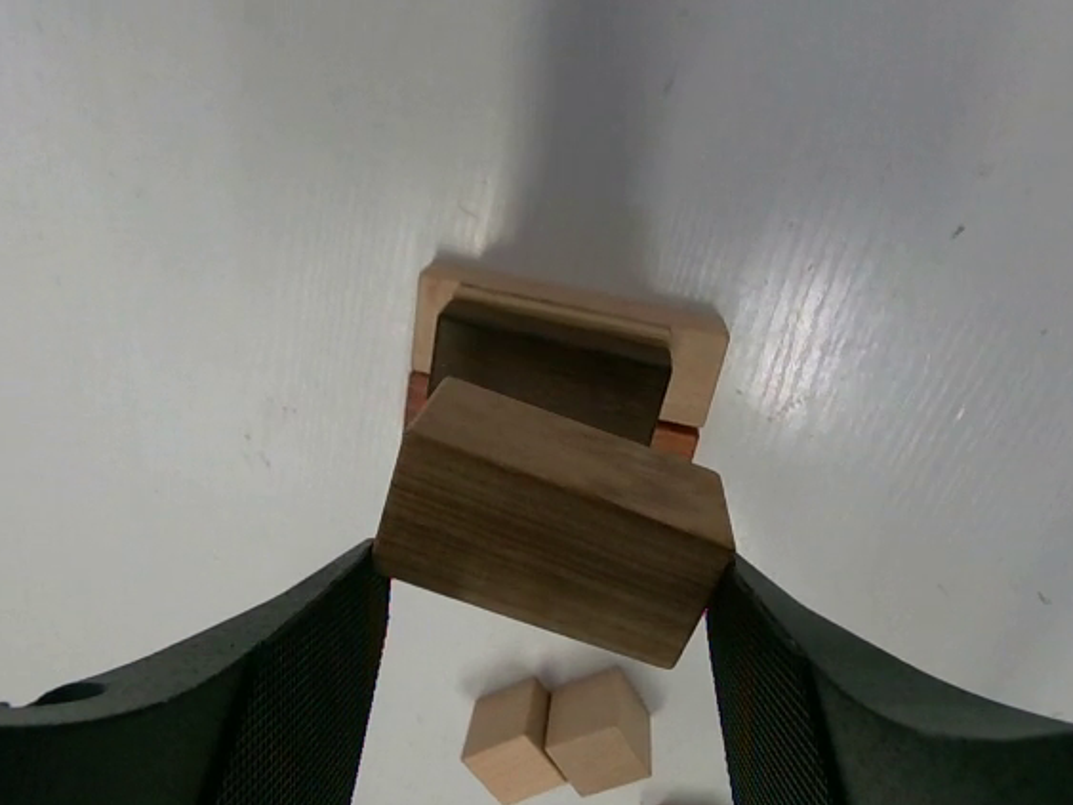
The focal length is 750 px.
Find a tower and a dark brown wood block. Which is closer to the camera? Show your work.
Tower: at (570, 353), depth: about 18.3 cm
Dark brown wood block: at (551, 531), depth: about 12.9 cm
Depths: 12.9 < 18.3
Closer: dark brown wood block
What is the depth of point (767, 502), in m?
0.25
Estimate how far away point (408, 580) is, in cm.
13.5
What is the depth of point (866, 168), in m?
0.20
